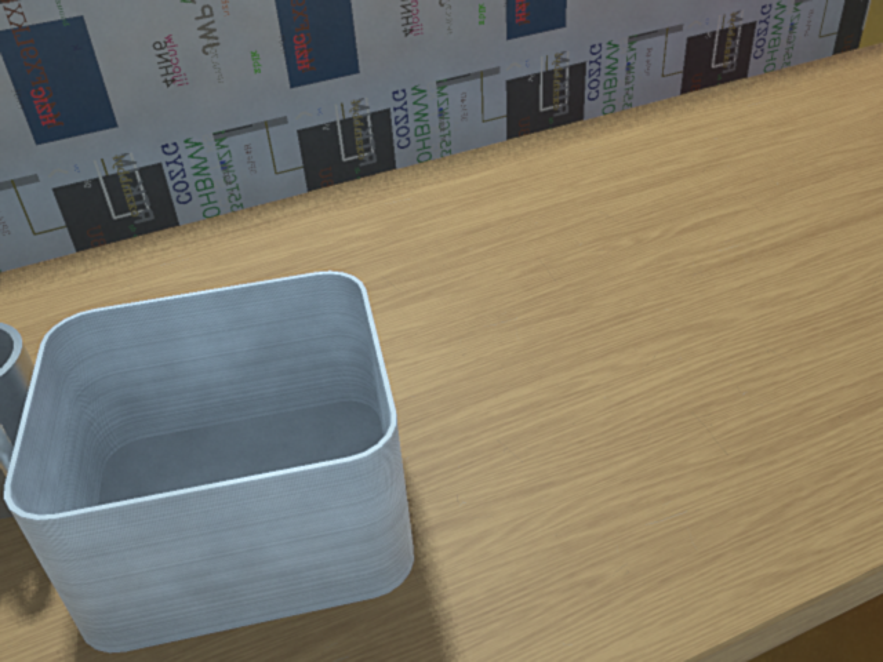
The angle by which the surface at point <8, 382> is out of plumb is 0°.
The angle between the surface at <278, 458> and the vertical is 90°.
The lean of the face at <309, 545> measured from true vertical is 0°.
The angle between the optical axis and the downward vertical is 52°.
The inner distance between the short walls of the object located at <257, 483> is 18 cm.
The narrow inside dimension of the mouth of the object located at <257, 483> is 15 cm.
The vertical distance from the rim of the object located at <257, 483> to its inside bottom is 10 cm.
